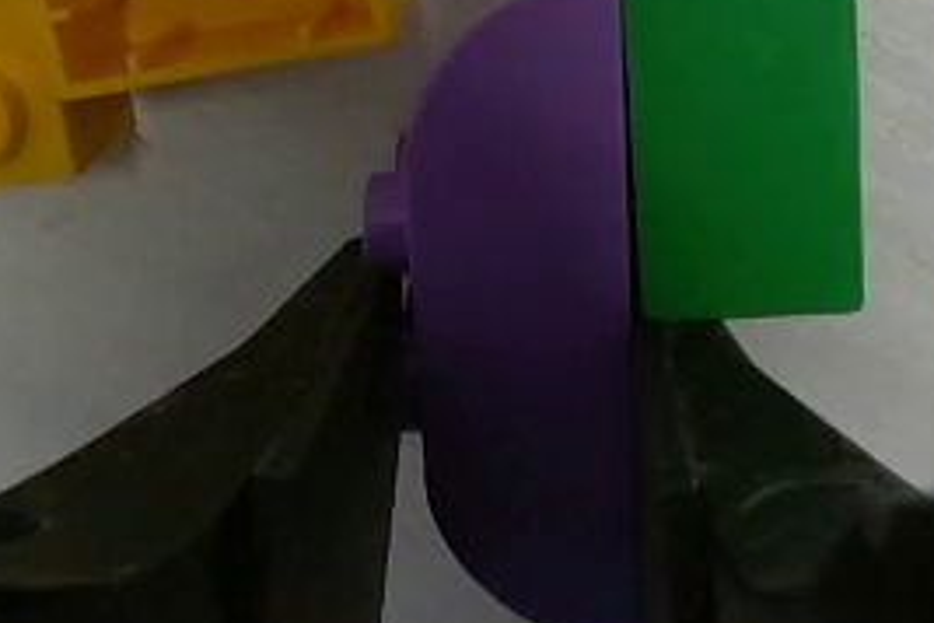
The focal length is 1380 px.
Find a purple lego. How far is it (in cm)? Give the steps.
Location: (505, 204)
Opposite edges: (494, 7), (505, 605)
Apparent size = sqrt((505 - 494)^2 + (605 - 7)^2) = 598 px
Actual size ≈ 5.5 cm
Depth = focal length * actual size / apparent size = 1380 * 5.5 / 598 = 12.7 cm
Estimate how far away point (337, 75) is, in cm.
14.8
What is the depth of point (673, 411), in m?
0.097
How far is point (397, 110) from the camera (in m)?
0.149
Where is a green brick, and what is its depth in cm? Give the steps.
Location: (739, 8)
Opposite edges: (631, 123), (858, 114)
Apparent size = sqrt((858 - 631)^2 + (123 - 114)^2) = 227 px
Actual size ≈ 1.9 cm
Depth = focal length * actual size / apparent size = 1380 * 1.9 / 227 = 11.6 cm
